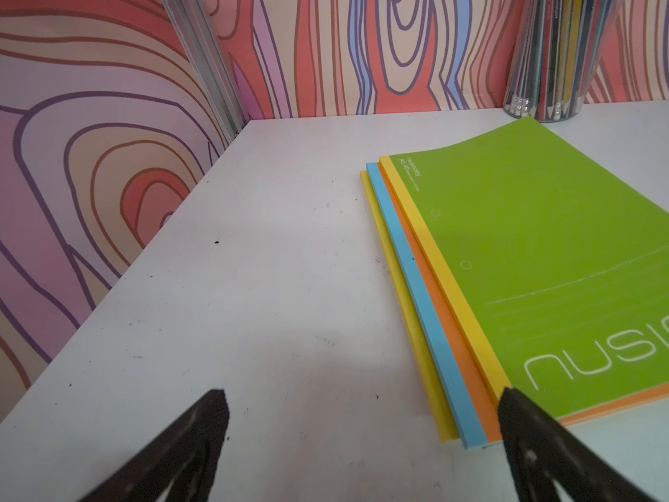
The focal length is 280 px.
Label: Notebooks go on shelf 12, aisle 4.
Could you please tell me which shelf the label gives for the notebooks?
The label says the notebooks go on shelf 12.

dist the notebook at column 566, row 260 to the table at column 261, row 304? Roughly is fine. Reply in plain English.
Measured in 3D, the distance from the notebook at column 566, row 260 to the table at column 261, row 304 is 21 cm.

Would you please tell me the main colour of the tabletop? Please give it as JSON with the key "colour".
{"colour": "white"}

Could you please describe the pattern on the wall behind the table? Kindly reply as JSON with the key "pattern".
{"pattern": "wavy, swirling lines"}

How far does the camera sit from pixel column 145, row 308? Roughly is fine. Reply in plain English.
From where the picture was taken, pixel column 145, row 308 is about 24 cm away.

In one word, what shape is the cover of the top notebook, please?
Rectangular

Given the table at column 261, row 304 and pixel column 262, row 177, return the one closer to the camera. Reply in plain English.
Of the table at column 261, row 304 and pixel column 262, row 177, the shallower in depth is the table at column 261, row 304.

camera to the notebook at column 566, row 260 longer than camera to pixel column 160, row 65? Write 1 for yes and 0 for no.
0

